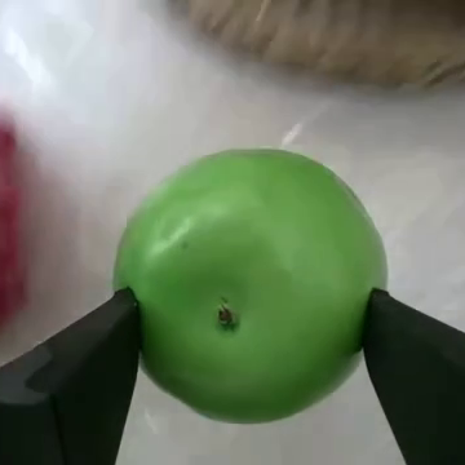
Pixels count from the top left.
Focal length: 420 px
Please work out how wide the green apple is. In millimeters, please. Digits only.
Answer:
64
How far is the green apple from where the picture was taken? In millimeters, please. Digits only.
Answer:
93
